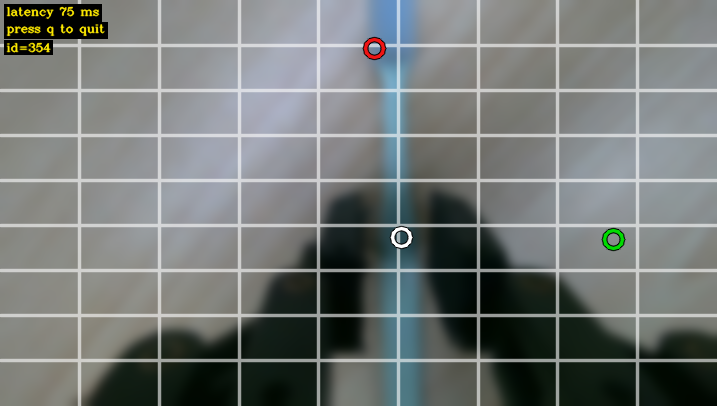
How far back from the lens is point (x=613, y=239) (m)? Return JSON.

{"result_m": 0.113}

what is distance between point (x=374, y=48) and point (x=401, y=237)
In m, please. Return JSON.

{"result_m": 0.052}

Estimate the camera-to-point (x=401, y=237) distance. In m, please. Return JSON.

{"result_m": 0.104}

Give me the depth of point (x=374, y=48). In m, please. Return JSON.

{"result_m": 0.099}

